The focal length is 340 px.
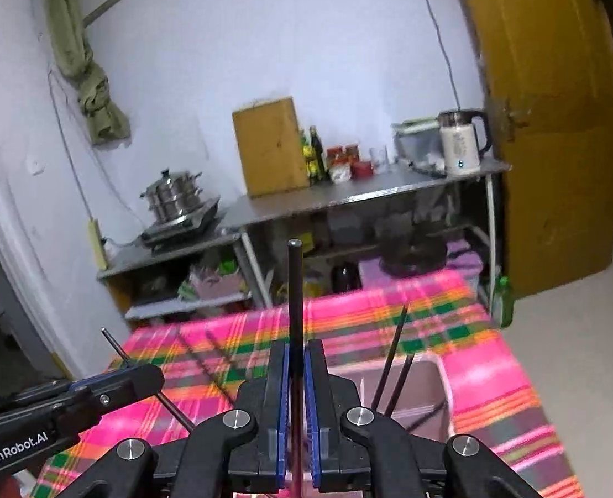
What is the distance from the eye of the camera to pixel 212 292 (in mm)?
1396

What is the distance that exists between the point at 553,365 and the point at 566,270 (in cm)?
63.2

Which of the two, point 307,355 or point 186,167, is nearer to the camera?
point 307,355

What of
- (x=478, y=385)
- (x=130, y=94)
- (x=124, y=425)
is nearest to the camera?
(x=478, y=385)

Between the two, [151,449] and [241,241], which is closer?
[151,449]

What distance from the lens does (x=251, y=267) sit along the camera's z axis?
137.3 centimetres

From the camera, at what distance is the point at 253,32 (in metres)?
1.409

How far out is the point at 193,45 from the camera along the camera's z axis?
1.427 meters

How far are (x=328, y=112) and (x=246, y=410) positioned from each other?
1.633 meters

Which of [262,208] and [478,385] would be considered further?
[262,208]

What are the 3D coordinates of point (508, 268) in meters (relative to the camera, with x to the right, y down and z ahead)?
(0.965, 0.083, 1.415)

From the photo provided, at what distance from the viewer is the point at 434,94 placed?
4.853 ft

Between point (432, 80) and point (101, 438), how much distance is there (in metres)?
1.817

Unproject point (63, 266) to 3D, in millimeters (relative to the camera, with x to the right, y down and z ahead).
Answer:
(-1025, 59, 1171)

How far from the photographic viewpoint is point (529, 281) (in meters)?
1.443

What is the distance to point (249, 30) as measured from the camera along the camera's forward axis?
1405 millimetres

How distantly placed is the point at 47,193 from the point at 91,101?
56.9cm

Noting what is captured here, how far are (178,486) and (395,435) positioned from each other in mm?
50

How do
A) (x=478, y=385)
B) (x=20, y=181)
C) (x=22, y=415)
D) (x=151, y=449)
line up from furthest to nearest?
(x=20, y=181), (x=478, y=385), (x=22, y=415), (x=151, y=449)

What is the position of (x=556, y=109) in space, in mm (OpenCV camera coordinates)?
(1113, -635, 1114)

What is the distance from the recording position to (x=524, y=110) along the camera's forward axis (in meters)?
1.131

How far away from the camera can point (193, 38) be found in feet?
4.641

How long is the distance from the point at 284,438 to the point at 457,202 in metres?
1.704
